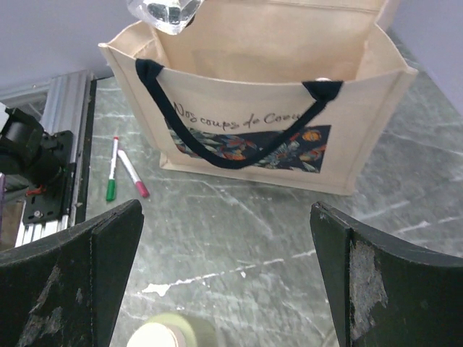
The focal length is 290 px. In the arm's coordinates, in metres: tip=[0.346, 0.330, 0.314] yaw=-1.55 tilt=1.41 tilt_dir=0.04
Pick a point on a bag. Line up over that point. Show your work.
Bag: pixel (234, 99)
Going straight down, the gripper lands at: (258, 288)
Offset right in the image ≈ -0.010 m
Offset up in the image ≈ 0.154 m
Image right, in the arm's axes = (cos(yaw), sin(yaw)) = (cos(-1.55), sin(-1.55)) = (0.021, -1.000)
Image up, in the arm's axes = (-sin(yaw), cos(yaw)) = (1.000, 0.021)
Move = offset right × image right + offset up × image up = -0.010 × (0.021, -1.000) + 0.154 × (1.000, 0.021) = (0.154, 0.013) m
Target = tip + move = (0.346, 0.330) + (0.154, 0.013) = (0.500, 0.343) m
Distance to move = √(0.154² + 0.013²) = 0.155 m
Lined up before the move (within 0.02 m)? 0.155 ≥ 0.02, so no
